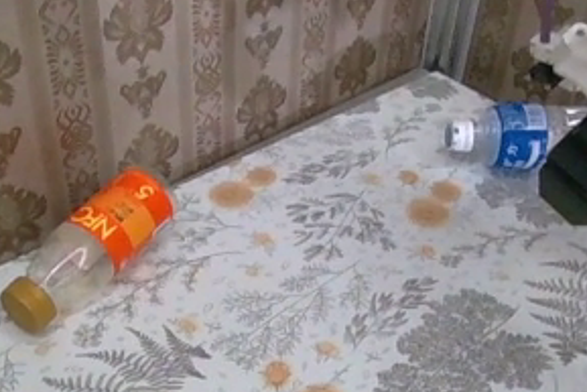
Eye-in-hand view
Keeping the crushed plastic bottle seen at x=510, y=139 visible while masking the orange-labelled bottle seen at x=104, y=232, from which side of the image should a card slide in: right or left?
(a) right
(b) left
b
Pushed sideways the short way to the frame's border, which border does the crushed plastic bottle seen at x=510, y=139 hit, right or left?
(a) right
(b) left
a
